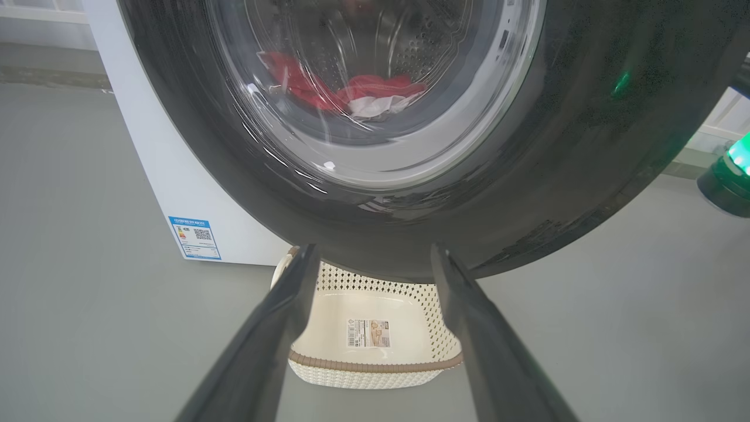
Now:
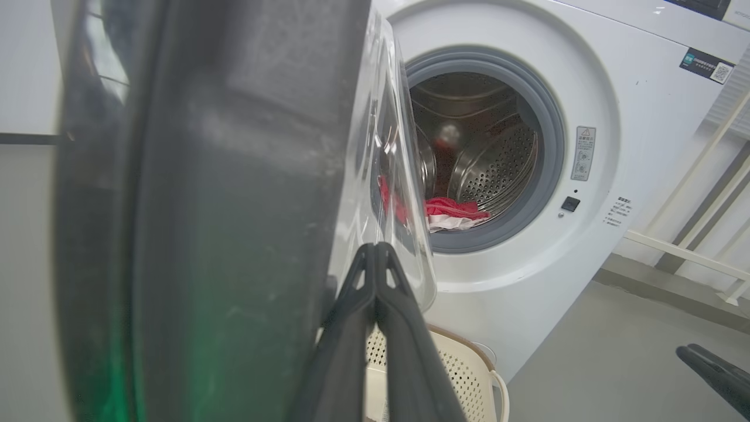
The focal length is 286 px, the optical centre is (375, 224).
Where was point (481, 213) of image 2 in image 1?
[416, 86]
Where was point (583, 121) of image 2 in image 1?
out of view
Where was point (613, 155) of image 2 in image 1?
out of view
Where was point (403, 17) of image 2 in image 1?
out of view
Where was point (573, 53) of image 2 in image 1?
out of view
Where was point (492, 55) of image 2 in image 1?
out of view
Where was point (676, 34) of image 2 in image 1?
out of view
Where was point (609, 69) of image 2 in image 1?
out of view
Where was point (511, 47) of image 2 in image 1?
out of view
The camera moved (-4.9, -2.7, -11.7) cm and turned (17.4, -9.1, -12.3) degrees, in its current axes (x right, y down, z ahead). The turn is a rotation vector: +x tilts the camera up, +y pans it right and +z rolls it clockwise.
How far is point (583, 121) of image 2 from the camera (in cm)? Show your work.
Match in image 1: out of view, so can't triangulate
Depth by eye: about 43.1 cm
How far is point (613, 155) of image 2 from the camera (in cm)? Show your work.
Match in image 1: out of view, so can't triangulate
Depth by eye: about 42.5 cm
